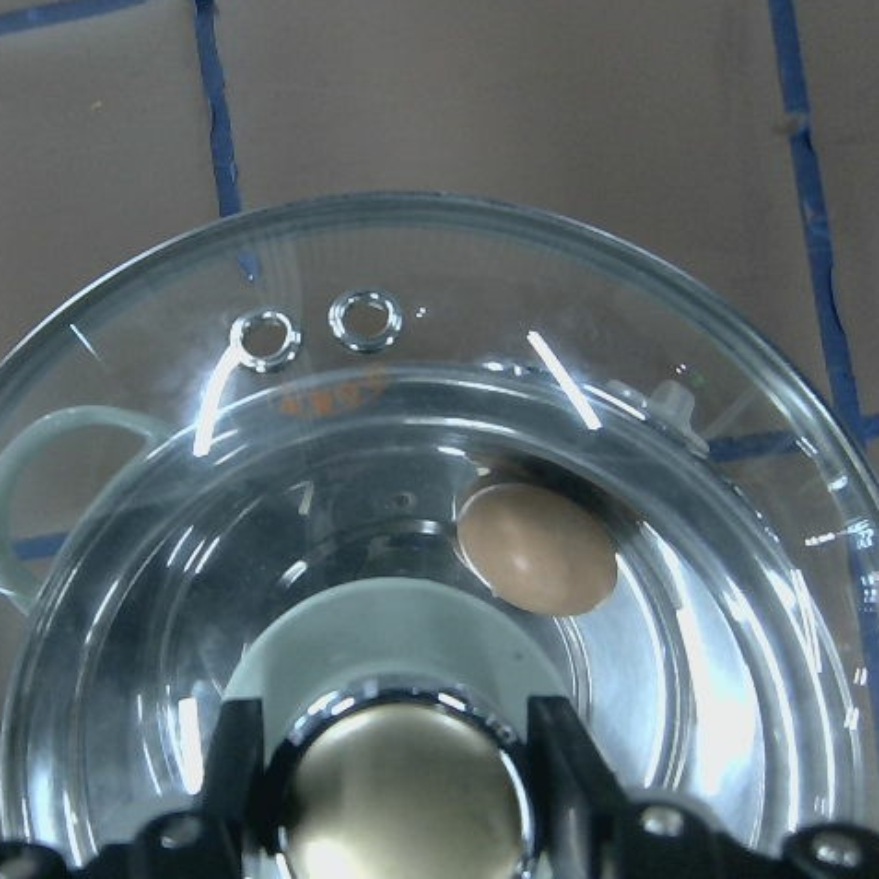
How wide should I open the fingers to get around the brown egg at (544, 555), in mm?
~49 millimetres

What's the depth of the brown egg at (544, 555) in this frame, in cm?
~24.7 centimetres

